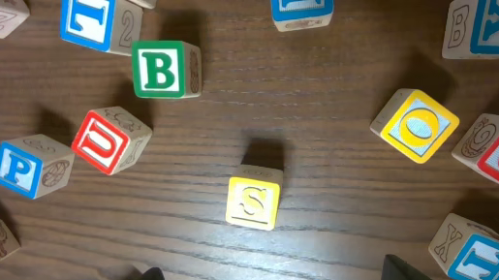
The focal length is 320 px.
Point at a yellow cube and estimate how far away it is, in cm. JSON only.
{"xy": [415, 124], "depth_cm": 16.2}
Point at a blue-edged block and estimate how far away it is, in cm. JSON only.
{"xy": [18, 166], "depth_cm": 19.9}
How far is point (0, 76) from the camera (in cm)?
21.7
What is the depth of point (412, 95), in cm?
15.8
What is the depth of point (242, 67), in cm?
19.5
